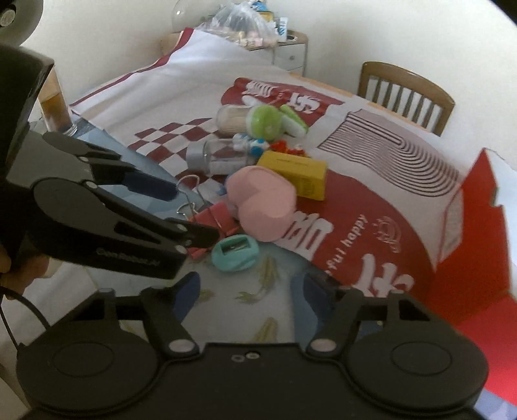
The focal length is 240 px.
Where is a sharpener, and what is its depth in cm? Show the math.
Pixel: (234, 252)
Edge pixels: (211, 257), (259, 249)
Size in pixels = √((259 - 211)² + (257 - 249)²) = 49 px
Actual size ≈ 4.0 cm
Distance = focal length · actual size / size in pixels = 240 · 4.0 / 49 = 19.6 cm
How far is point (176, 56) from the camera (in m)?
0.661
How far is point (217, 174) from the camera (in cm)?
27.1
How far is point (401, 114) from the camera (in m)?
0.904
